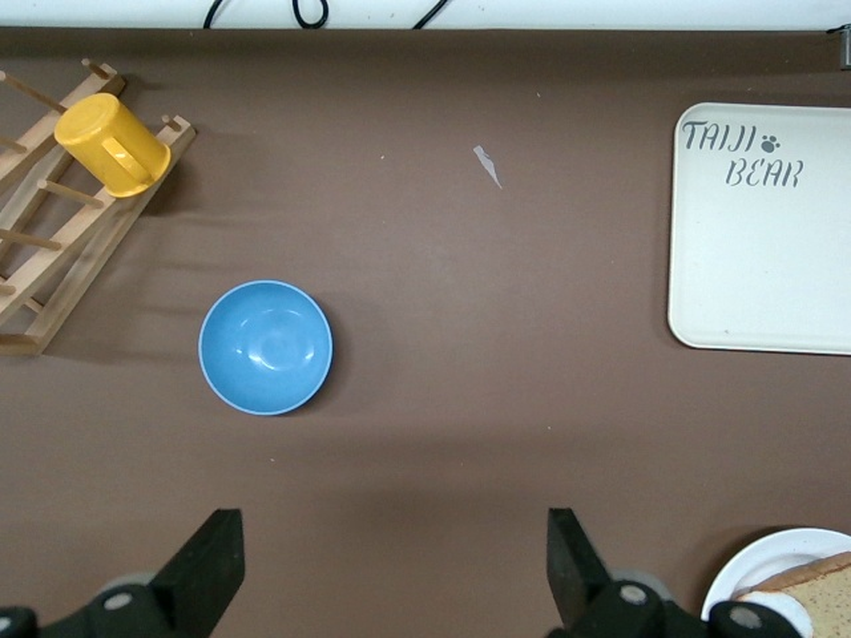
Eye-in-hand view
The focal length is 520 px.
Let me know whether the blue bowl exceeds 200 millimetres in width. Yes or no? no
